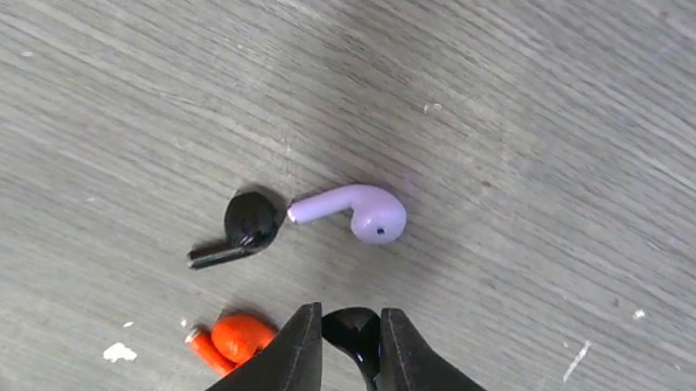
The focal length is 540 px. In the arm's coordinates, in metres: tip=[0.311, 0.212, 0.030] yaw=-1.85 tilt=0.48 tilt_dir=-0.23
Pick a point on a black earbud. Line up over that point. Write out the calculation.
Black earbud: pixel (252, 219)
Where the gripper would land: (351, 317)
Offset right in the image ≈ -0.028 m
Offset up in the image ≈ 0.024 m
Image right, in the arm's axes = (cos(yaw), sin(yaw)) = (cos(-1.85), sin(-1.85)) = (-0.276, -0.961)
Image up, in the arm's axes = (-sin(yaw), cos(yaw)) = (0.961, -0.276)
Move = offset right × image right + offset up × image up = -0.028 × (-0.276, -0.961) + 0.024 × (0.961, -0.276) = (0.031, 0.020) m
Target = tip + move = (0.311, 0.212) + (0.031, 0.020) = (0.342, 0.232) m
Distance to move = √(0.031² + 0.020²) = 0.037 m
Lined up already (within 0.02 m)? 0.037 ≥ 0.02, so no
